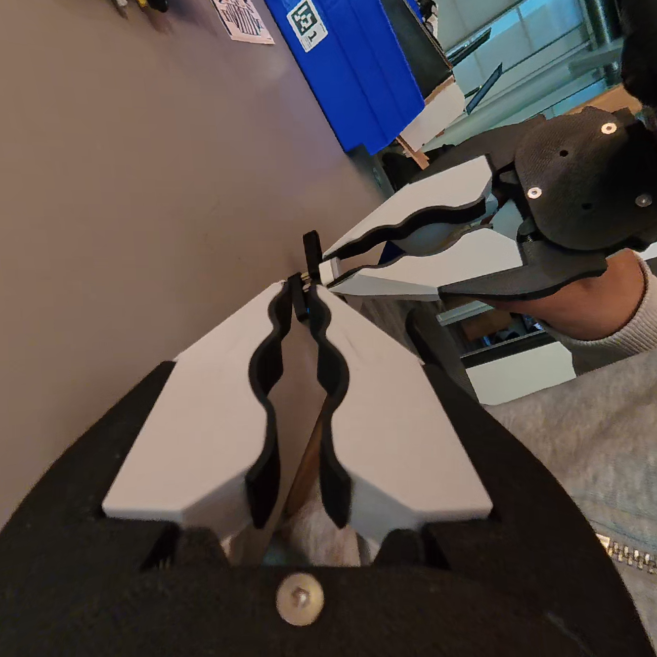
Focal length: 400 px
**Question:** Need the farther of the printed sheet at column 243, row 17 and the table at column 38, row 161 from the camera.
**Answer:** The printed sheet

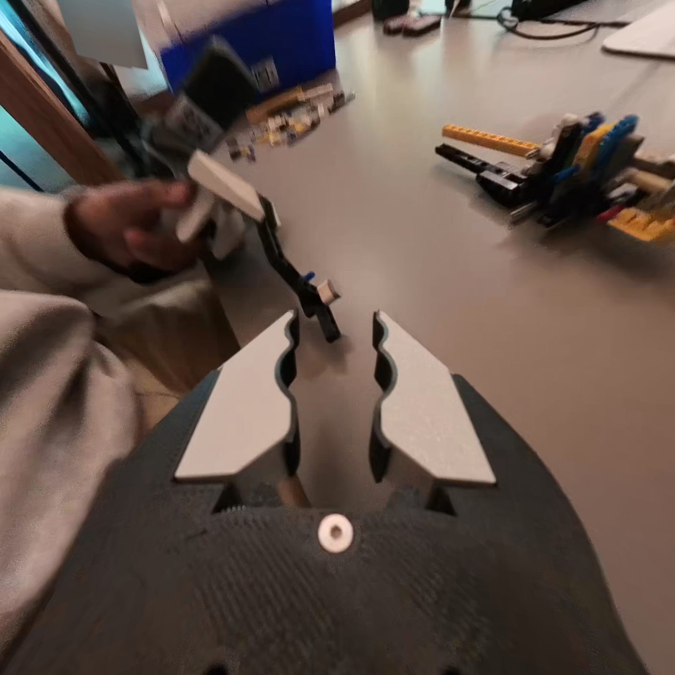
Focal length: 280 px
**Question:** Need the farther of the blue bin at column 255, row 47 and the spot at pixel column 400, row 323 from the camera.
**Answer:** The blue bin at column 255, row 47

